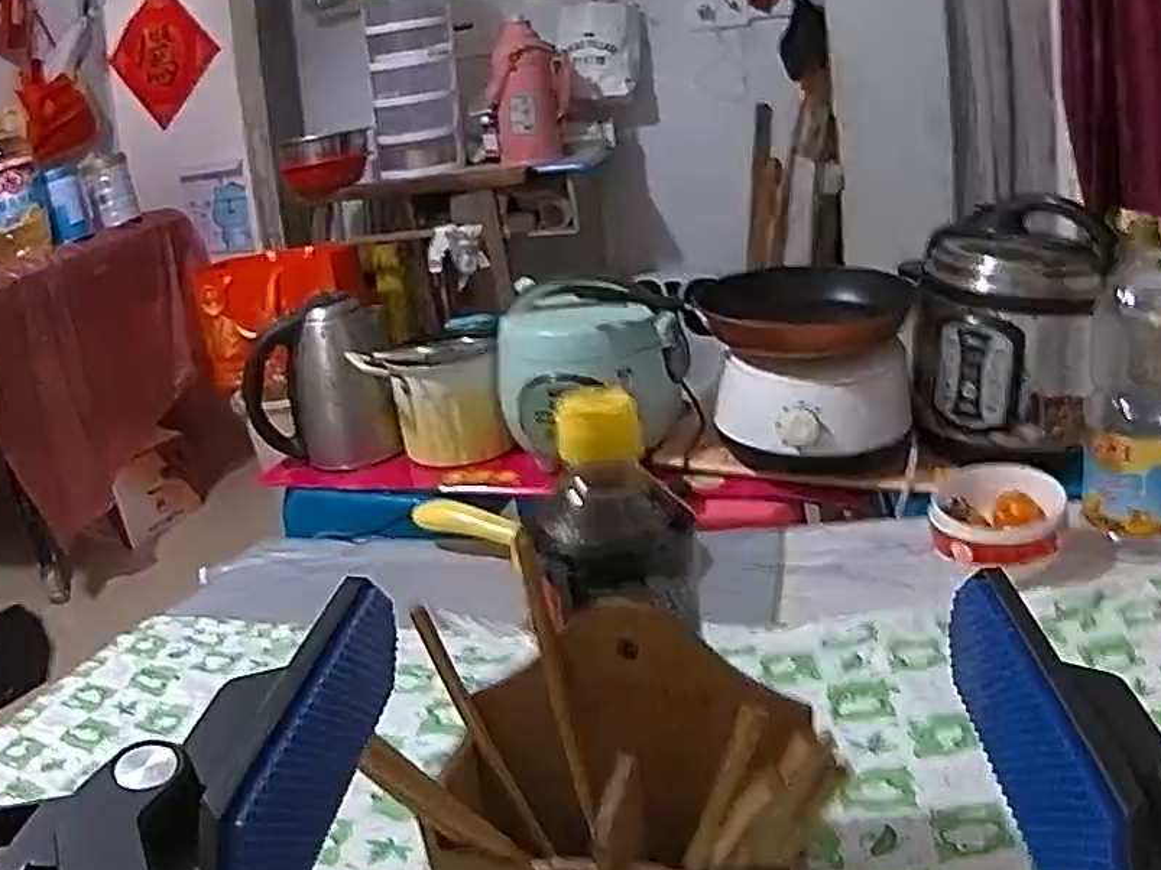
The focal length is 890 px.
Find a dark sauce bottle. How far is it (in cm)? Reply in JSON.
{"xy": [615, 513], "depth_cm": 34.9}
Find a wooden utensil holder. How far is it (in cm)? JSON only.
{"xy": [628, 853], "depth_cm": 29.2}
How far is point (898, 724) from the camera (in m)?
0.517
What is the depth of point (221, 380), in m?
2.055
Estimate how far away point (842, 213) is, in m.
2.274
